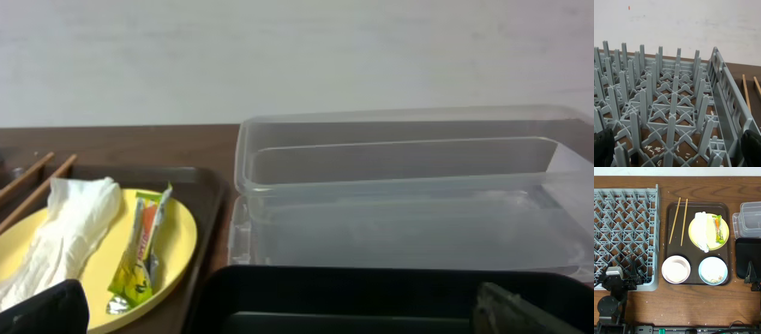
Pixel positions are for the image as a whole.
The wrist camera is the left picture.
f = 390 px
does the surface at (62, 9) sit further than 50 inches away from the lens
(a) No
(b) Yes
Answer:
(a) No
Looking at this photo, what's the depth of the plate at (175, 243)?
(a) 13.6 inches
(b) 9.4 inches
(c) 6.5 inches
Answer:
(a) 13.6 inches
The surface at (458, 225) and the surface at (121, 80): which one is nearer to the camera?
(a) the surface at (121, 80)
(b) the surface at (458, 225)
Answer:
(b) the surface at (458, 225)
Check if the surface at (353, 119) is closer to camera than the surface at (114, 137).
(a) No
(b) Yes
Answer:
(b) Yes
How far is the plate at (175, 243) away from the surface at (174, 251)? (in inches)
Answer:
0.4 inches.
What's the distance to the surface at (174, 23) from the camera position?
(a) 40.2 inches
(b) 21.5 inches
Answer:
(b) 21.5 inches
distance camera the surface at (174, 251)
(a) 13.3 inches
(b) 41.5 inches
(c) 23.5 inches
Answer:
(a) 13.3 inches
